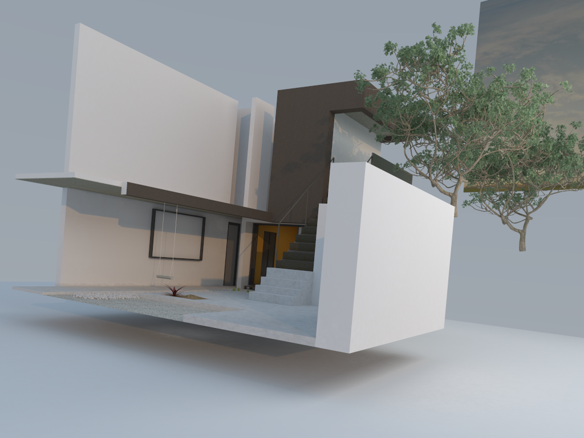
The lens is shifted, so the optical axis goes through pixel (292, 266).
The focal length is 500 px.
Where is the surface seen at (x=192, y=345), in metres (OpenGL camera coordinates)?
(-1.82, -1.45, -9.19)

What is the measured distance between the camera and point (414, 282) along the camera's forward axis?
807 cm

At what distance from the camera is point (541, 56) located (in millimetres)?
21589

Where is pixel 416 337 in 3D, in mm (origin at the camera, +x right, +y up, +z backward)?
(3184, -1807, -12864)

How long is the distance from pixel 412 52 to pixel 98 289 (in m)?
8.08

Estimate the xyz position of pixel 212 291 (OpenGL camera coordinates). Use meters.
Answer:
(-2.12, -0.65, -13.43)

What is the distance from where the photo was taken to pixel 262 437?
4.86 meters

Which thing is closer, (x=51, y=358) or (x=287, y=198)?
(x=51, y=358)

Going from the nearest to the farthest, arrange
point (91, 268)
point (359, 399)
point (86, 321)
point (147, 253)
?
point (359, 399) < point (86, 321) < point (91, 268) < point (147, 253)

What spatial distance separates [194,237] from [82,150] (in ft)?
13.6

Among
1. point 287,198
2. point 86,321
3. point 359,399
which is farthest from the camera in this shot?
point 287,198

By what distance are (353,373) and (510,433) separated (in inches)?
109

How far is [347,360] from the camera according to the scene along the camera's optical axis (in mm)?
9032

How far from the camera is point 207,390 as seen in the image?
20.7 ft

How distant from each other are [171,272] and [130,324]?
10.1ft

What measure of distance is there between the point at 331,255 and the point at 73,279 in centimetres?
743

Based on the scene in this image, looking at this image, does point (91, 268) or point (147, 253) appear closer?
point (91, 268)

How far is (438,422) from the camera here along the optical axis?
580 cm

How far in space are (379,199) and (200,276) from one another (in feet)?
30.4

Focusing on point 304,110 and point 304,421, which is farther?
point 304,110

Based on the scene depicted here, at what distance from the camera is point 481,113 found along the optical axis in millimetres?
10975

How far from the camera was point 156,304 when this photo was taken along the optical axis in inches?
382

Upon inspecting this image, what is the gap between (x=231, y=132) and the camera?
1562 centimetres
